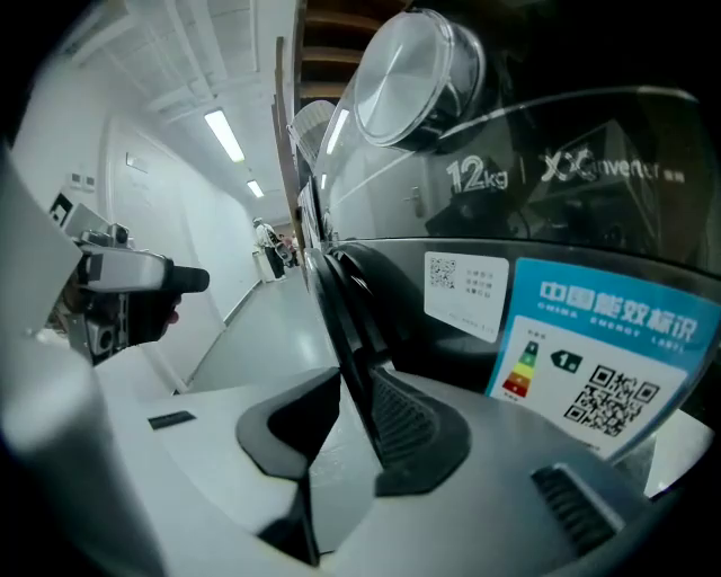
<question>Is a distant person visible? (Y/N)</question>
<answer>Y</answer>
<question>I want to know how far the surface at [219, 237] is from the camera. A rough figure will do.</question>
<answer>I'd estimate 7 feet.</answer>
